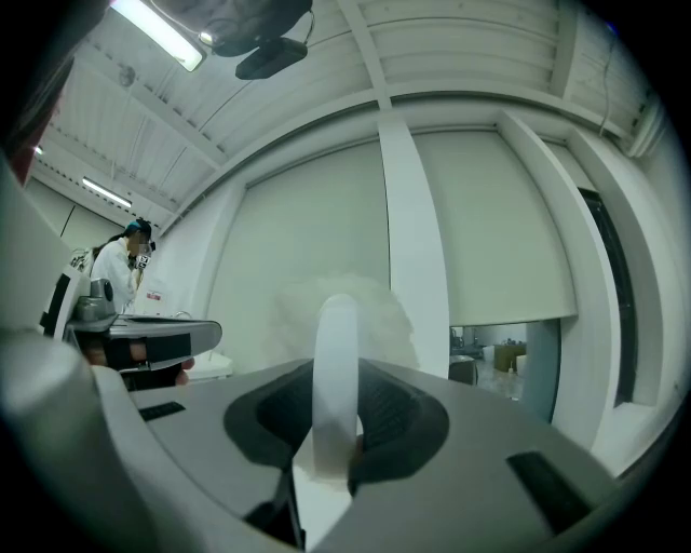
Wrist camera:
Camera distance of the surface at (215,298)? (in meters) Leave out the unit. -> 1.302
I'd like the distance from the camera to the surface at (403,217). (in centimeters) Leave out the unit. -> 74.7
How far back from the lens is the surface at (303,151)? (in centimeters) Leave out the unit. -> 132.3
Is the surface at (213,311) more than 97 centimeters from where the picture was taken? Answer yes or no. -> Yes
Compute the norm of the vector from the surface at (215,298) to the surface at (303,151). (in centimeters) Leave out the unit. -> 164.1
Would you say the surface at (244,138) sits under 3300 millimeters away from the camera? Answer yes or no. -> Yes
